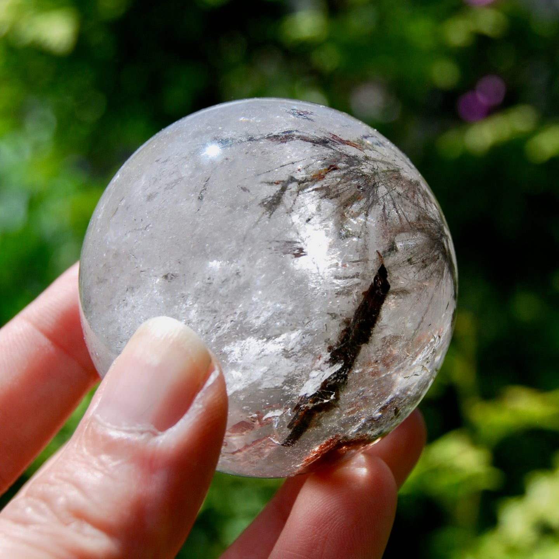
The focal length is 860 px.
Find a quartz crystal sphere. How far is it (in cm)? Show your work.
Position in the image: (278, 274)
Opposite edges: (138, 148), (418, 400)
Apparent size = √((418 − 138)² + (400 − 148)²) = 377 px
Real size ≈ 5.7 cm
Depth = focal length × real size ÷ apparent size = 860 × 5.7 ÷ 377 = 13.0 cm
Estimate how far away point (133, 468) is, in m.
0.121
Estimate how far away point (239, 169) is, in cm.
13.1
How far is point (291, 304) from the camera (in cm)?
12.5
